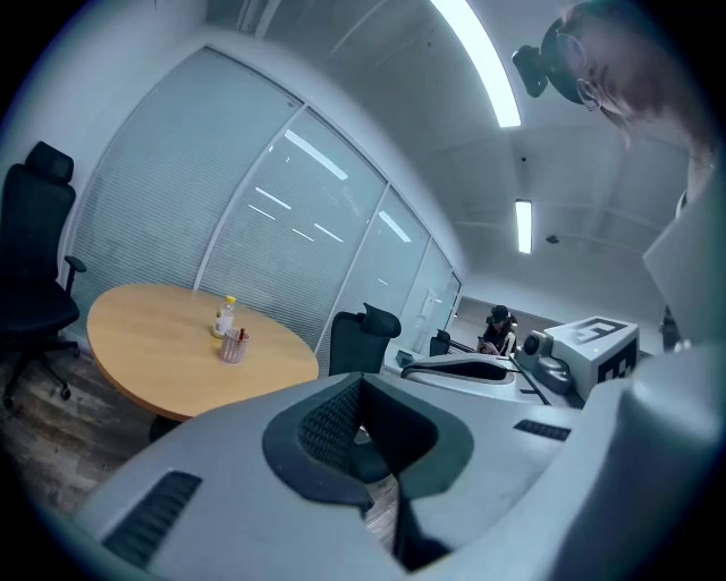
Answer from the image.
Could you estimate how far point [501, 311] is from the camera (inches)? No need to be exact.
About 60 in
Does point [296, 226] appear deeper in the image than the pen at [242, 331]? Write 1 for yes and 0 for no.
1
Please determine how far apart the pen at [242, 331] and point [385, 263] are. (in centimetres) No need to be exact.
About 169 cm
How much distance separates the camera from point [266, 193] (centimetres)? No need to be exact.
About 104 cm
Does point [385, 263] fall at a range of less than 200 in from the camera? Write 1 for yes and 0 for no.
1
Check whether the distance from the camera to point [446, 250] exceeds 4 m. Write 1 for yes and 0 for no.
0
